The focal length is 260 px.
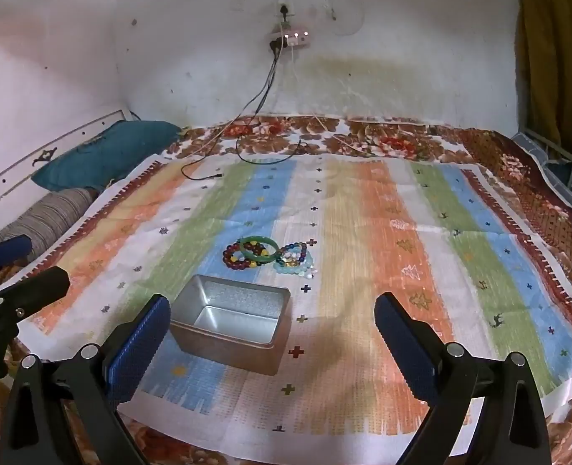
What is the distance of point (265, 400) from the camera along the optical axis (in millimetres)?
244

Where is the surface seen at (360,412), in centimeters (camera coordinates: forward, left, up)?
(22.4, -8.4, -19.8)

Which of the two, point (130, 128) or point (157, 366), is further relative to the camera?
point (130, 128)

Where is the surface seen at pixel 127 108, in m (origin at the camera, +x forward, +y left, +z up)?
(1.131, 0.895, 0.704)

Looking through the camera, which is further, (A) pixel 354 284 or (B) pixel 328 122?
(B) pixel 328 122

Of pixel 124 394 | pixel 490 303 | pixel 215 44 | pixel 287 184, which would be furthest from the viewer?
pixel 215 44

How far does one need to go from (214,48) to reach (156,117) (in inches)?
19.56

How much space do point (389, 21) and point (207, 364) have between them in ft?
4.081

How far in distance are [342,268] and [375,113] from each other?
86.3 cm

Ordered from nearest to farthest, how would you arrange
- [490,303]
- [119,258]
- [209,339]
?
[209,339] → [490,303] → [119,258]

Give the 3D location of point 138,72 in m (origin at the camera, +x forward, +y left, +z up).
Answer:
(1.018, 0.790, 0.864)

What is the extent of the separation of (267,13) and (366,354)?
120.5 centimetres

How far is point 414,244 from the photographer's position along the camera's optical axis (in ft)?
1.528

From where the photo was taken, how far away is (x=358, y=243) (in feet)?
1.566

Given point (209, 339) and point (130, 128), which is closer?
point (209, 339)

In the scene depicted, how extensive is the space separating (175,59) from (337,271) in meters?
1.234

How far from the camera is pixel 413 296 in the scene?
367 mm

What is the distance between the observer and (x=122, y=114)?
110.6 centimetres

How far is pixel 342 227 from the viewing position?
519 mm

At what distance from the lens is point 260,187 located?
0.690m

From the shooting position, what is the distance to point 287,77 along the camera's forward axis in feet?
3.180

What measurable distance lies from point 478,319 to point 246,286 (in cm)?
36.1

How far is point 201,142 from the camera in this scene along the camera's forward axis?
1025mm
